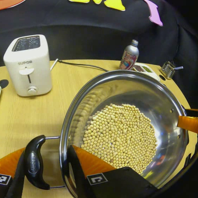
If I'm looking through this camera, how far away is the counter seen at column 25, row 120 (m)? Around 0.244 m
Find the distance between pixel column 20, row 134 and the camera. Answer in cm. Around 21.5 cm
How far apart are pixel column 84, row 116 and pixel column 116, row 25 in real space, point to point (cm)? Around 61.3 cm
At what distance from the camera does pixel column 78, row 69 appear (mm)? Around 455 mm
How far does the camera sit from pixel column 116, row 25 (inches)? Around 20.3 in
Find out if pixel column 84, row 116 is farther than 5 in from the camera Yep
